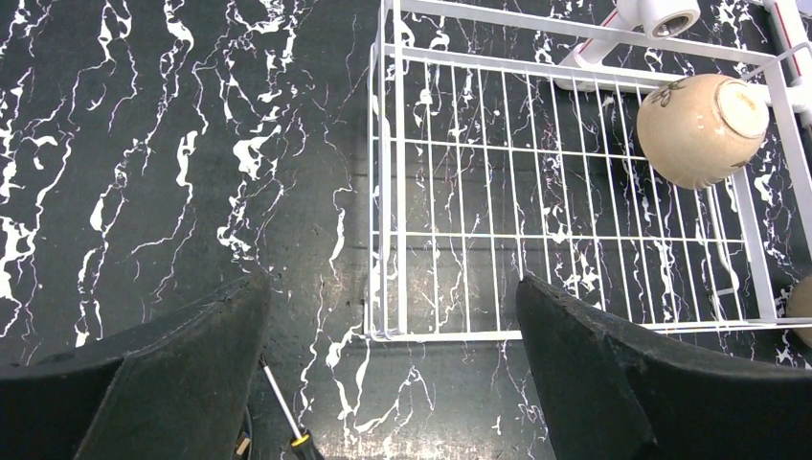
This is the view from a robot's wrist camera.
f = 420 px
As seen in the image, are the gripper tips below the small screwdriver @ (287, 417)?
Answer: no
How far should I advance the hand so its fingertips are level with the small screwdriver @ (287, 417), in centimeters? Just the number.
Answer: 1.5
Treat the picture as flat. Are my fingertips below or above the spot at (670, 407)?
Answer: above
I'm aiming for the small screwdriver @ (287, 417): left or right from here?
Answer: left
